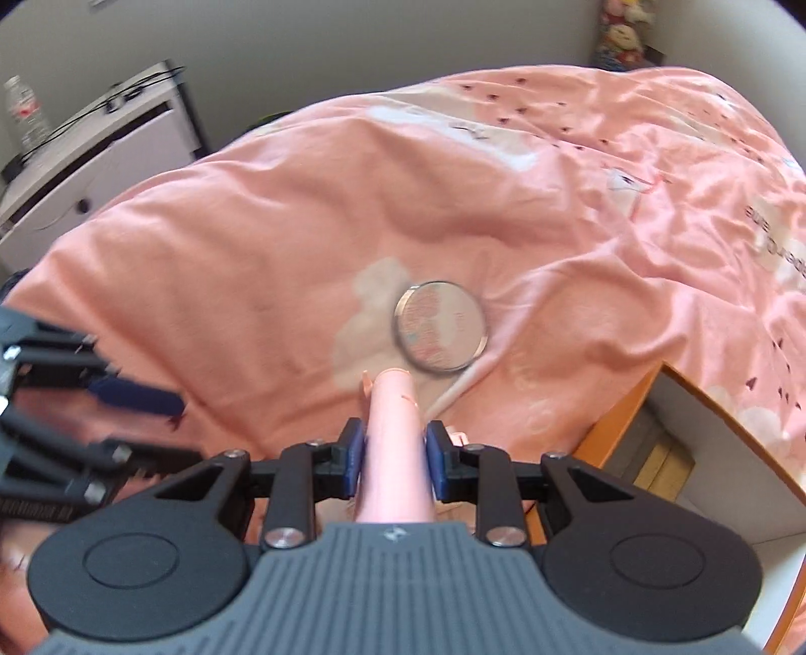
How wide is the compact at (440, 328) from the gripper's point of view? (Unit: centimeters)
The compact at (440, 328) measures 7.3 centimeters across.
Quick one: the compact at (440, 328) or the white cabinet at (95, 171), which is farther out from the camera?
For the white cabinet at (95, 171) versus the compact at (440, 328), the deeper object is the white cabinet.
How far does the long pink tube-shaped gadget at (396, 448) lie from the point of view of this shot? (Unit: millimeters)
The estimated depth of the long pink tube-shaped gadget at (396, 448) from the camera is 116 millimeters.
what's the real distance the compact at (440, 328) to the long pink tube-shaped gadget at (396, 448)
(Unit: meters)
The distance separating the compact at (440, 328) and the long pink tube-shaped gadget at (396, 448) is roughly 0.183 meters.
